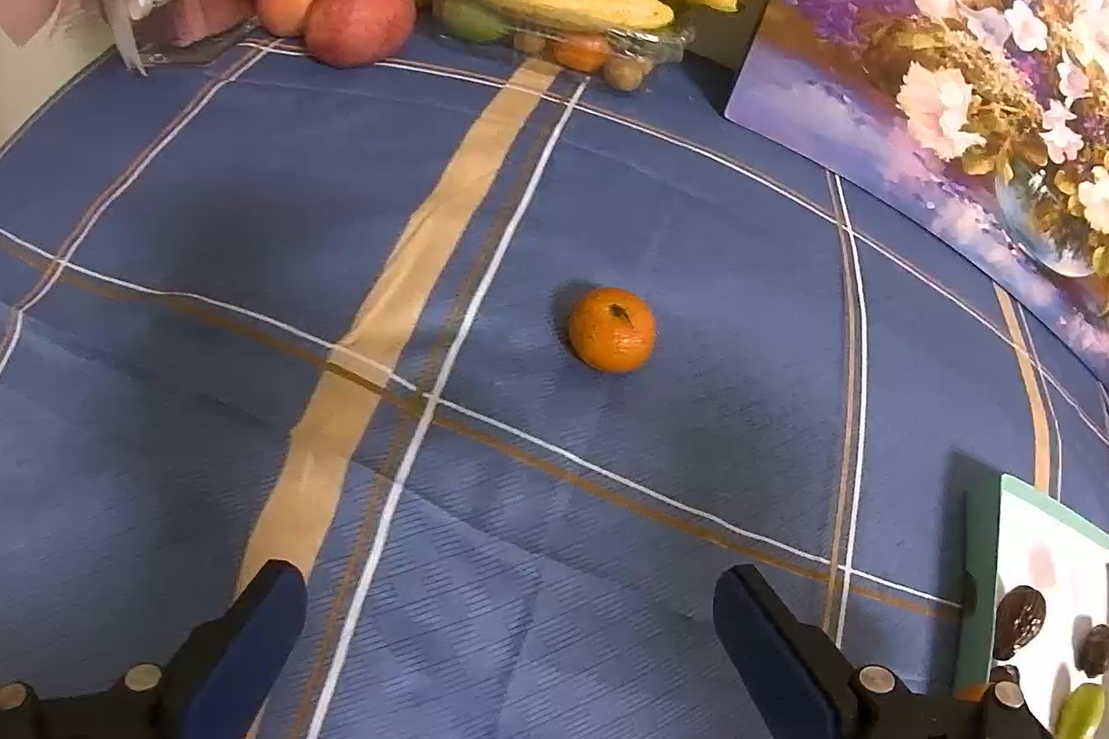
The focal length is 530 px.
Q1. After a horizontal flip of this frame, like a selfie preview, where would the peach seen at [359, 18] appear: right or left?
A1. right

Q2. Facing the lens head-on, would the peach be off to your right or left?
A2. right

